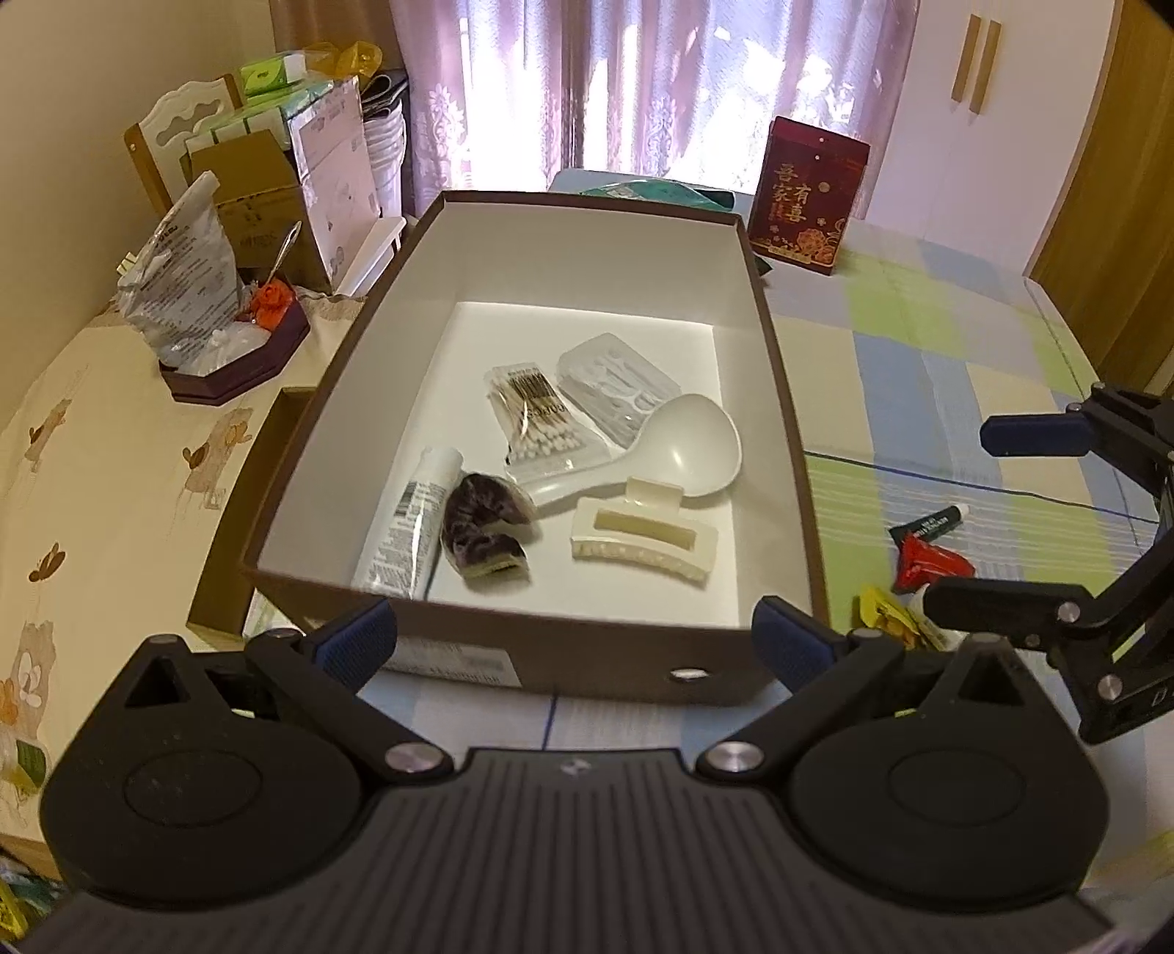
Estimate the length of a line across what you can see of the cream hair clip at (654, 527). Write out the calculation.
Physical span: about 8.8 cm
Endpoints: (574, 511), (717, 541)
Span in pixels = sqrt((717 - 574)^2 + (541 - 511)^2) = 146 px
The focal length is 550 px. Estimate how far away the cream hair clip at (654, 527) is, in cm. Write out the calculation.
Distance = focal length * physical span / span in pixels = 550 * 8.8 / 146 = 33.2 cm
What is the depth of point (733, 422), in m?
0.35
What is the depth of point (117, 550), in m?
0.61
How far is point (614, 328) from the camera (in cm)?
47.0
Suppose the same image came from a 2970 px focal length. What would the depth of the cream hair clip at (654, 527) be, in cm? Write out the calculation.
Distance = focal length * physical span / span in pixels = 2970 * 8.8 / 146 = 179.0 cm
